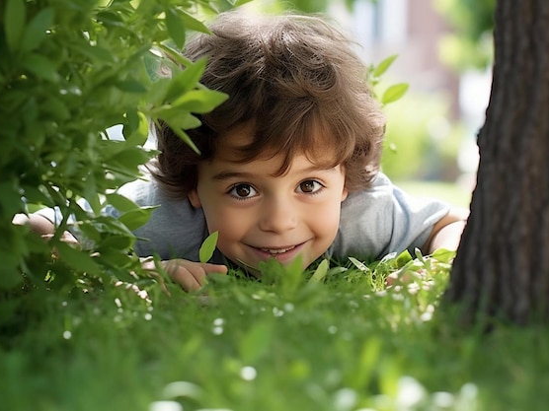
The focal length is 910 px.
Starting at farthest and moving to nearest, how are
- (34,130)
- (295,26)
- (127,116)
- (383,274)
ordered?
(295,26) > (383,274) > (127,116) > (34,130)

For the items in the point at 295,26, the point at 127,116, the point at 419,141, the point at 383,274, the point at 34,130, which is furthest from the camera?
the point at 419,141

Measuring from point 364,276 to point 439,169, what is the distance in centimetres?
2215

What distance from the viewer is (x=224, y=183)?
2.97m

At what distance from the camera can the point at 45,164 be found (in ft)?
6.38

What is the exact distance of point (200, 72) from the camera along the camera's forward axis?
181 centimetres

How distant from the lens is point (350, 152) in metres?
3.13

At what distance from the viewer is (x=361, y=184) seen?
3447 millimetres

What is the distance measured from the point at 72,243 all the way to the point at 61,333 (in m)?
0.63

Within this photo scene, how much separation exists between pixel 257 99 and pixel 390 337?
1.47m

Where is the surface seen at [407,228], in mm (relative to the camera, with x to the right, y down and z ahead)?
(500, 86, 3443)

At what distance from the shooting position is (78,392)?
1305mm

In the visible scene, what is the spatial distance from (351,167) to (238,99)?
593mm

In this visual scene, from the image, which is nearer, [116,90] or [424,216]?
[116,90]

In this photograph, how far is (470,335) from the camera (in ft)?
5.32

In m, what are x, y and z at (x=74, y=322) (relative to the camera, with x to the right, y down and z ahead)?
(-0.39, 0.23, 1.76)

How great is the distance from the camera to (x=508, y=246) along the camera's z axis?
1.69m

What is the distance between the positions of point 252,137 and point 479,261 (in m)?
1.30

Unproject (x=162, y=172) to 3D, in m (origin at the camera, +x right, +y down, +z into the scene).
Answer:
(-0.40, -0.12, 3.24)

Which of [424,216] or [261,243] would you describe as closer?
[261,243]

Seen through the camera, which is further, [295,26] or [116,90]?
[295,26]

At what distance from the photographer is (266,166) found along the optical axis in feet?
9.43

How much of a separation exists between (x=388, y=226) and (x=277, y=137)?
74cm
